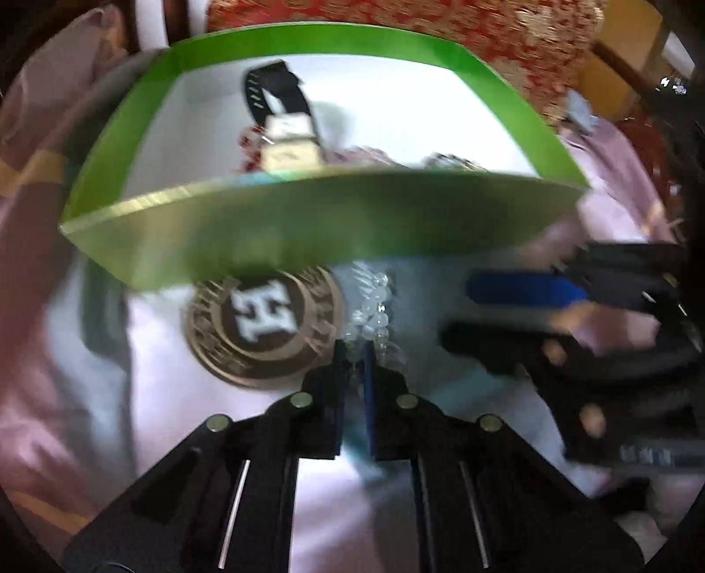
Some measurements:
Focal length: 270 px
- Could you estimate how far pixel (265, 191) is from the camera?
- ~8.1 centimetres
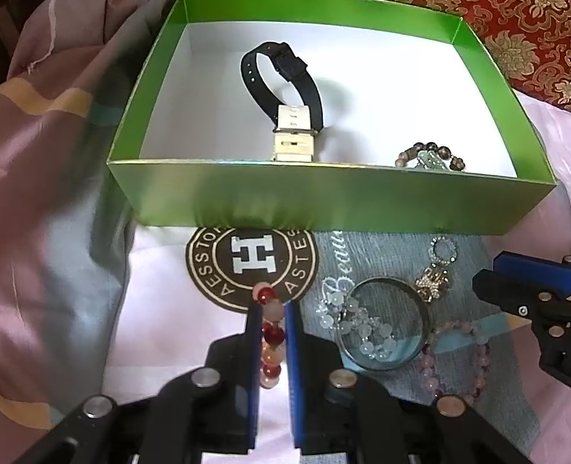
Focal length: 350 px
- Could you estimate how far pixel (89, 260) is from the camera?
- ~19.2 centimetres
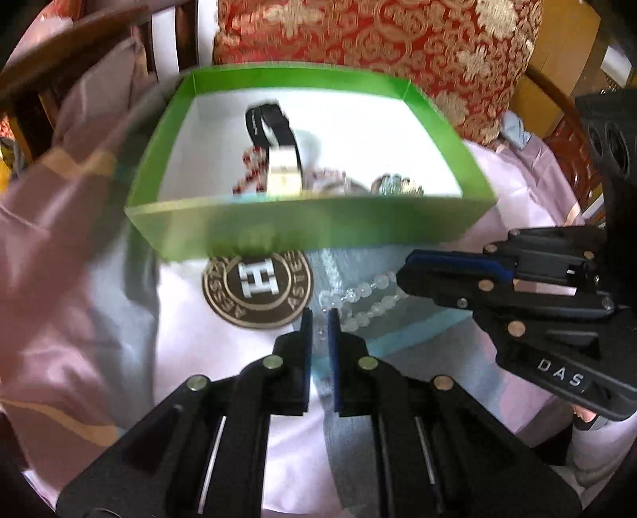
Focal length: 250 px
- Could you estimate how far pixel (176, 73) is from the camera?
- ~29.4 centimetres
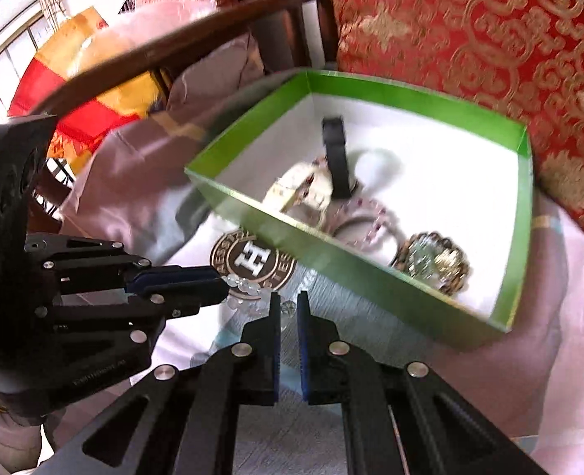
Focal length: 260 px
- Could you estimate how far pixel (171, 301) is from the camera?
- ~11.9 centimetres
